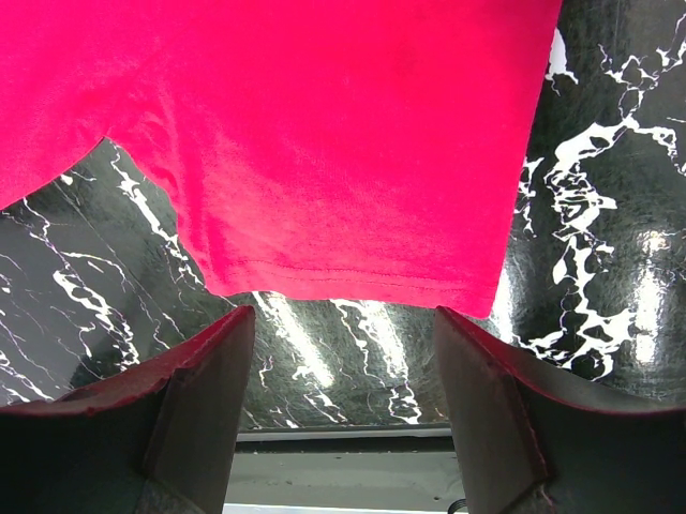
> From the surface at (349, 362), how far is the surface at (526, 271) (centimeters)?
13.4 centimeters
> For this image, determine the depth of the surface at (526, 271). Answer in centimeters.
21.5 centimeters
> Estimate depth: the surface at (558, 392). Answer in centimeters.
7.5 centimeters
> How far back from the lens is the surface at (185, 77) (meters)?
0.175 meters
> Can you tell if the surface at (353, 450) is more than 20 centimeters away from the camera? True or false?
true
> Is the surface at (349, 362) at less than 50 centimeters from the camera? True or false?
true
